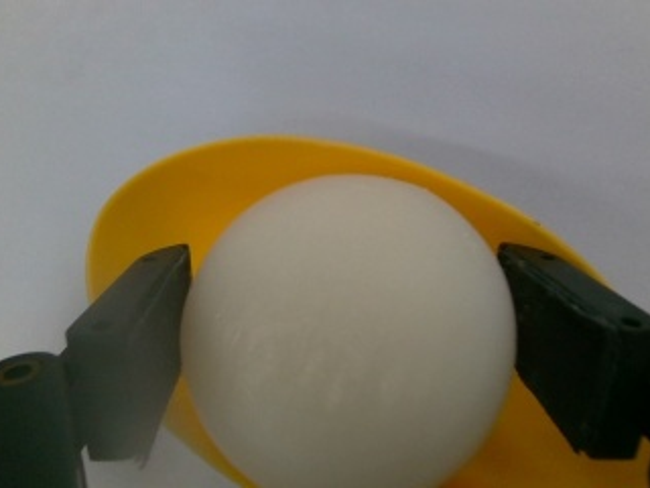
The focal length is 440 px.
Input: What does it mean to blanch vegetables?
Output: Boil them briefly, then cool them quickly in ice water.
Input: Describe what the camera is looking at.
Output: A smooth, white, rounded object that looks like a ball or an egg sits in or over a yellow, curved, cup-like piece. Dark gripper fingers are on either side of it, and the background is a plain, pale surface.
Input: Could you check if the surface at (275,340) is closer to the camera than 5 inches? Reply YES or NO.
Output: YES
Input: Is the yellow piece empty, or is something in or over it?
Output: Something is in or over it.
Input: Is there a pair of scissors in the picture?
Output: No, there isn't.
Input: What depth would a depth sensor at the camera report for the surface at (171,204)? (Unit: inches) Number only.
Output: 4.5
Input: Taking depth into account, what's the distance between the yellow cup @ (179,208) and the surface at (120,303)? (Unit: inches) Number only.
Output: 2.0
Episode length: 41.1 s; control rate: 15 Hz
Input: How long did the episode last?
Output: 41.1 s
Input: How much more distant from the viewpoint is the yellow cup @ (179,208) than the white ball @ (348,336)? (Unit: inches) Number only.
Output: 1.8
